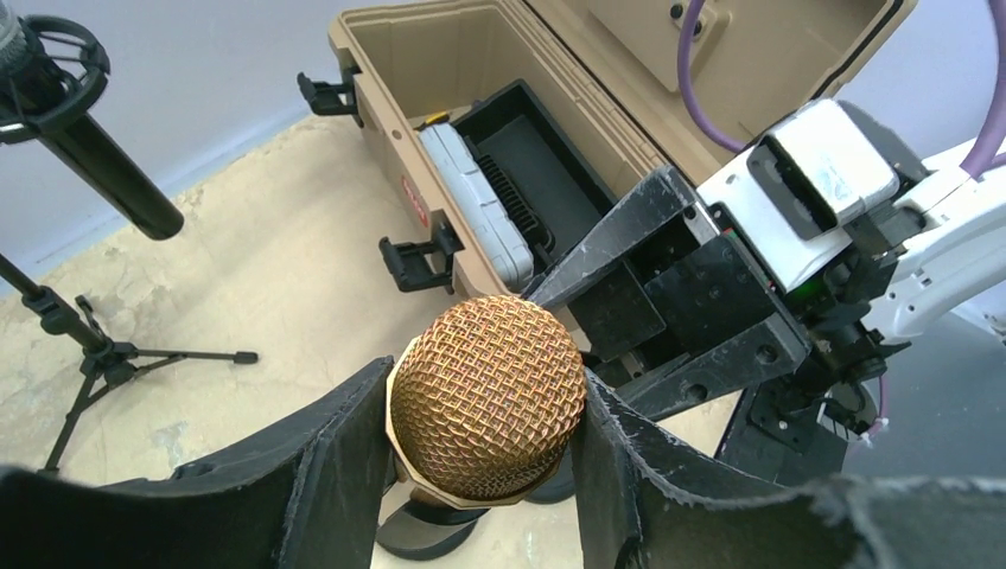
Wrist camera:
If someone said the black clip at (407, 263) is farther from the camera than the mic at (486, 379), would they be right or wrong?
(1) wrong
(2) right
2
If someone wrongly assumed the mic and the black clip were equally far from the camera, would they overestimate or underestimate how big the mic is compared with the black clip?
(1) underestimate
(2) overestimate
2
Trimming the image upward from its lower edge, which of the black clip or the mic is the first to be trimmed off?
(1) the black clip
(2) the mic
2
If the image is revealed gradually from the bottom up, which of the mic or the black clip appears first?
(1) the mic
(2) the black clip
1
